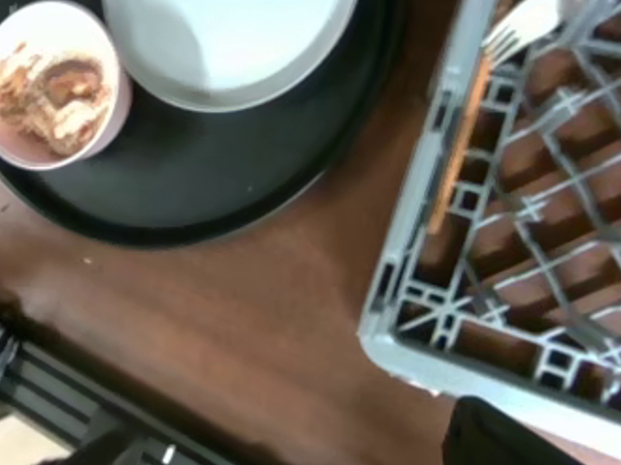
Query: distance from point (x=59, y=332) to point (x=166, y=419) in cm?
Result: The direct distance between point (x=59, y=332) and point (x=166, y=419) works out to 11.1 centimetres.
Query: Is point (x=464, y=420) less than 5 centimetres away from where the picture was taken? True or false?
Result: false
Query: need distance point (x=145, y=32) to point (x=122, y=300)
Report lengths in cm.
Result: From point (x=145, y=32) to point (x=122, y=300) it is 20.4 centimetres.
